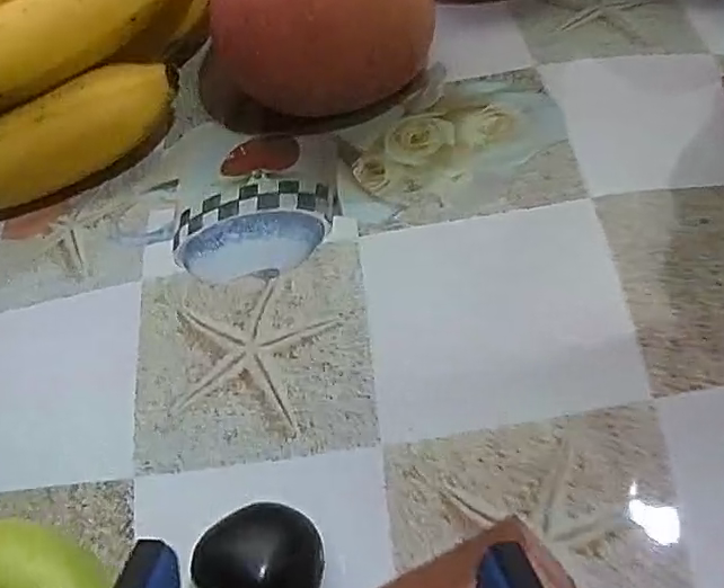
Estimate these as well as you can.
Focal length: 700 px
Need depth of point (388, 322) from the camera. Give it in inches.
about 7.2 in
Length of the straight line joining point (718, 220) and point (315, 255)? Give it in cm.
about 11.7 cm
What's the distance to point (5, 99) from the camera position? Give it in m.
about 0.215 m
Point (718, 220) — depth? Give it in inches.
about 7.0 in
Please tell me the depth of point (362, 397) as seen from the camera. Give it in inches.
about 6.8 in
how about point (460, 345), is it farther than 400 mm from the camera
no
